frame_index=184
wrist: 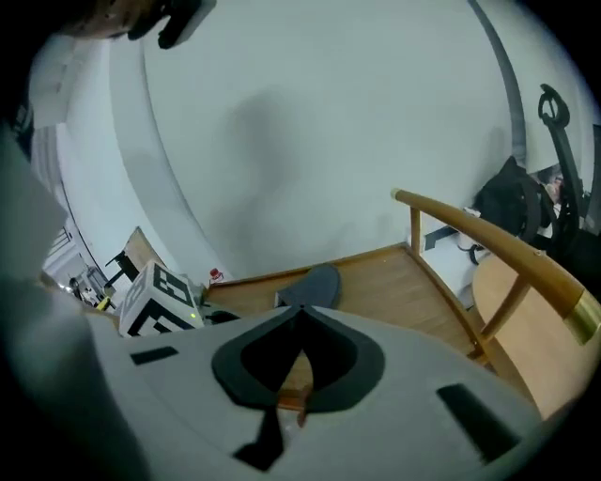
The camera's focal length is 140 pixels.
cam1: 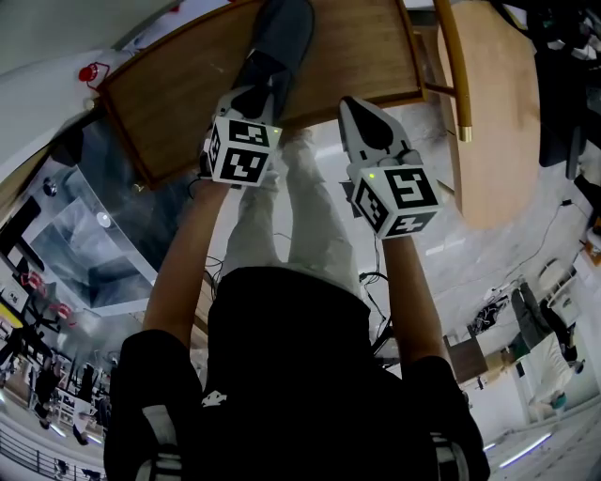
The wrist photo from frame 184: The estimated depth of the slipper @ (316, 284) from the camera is 29.7 cm.
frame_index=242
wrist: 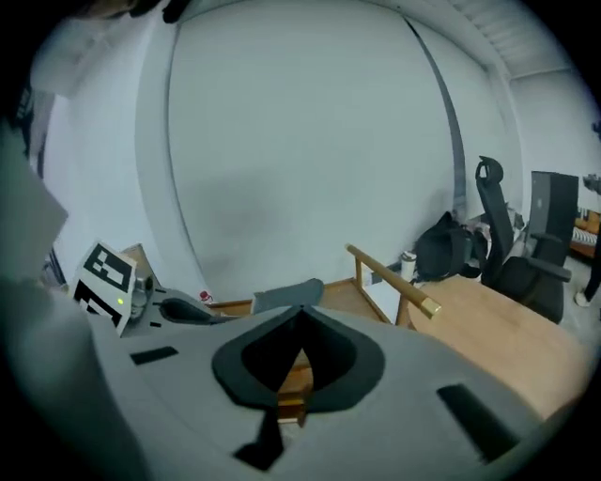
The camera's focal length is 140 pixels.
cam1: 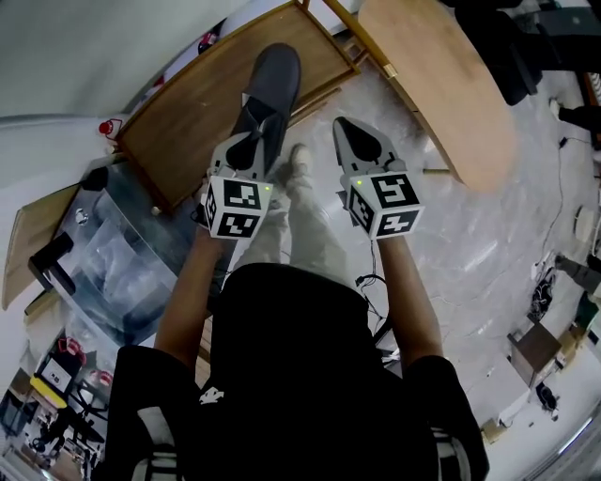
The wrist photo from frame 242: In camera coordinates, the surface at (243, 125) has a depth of 47.9 cm.
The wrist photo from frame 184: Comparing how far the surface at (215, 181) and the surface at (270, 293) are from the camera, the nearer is the surface at (270, 293).
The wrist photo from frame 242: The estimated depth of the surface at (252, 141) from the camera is 50.5 cm.
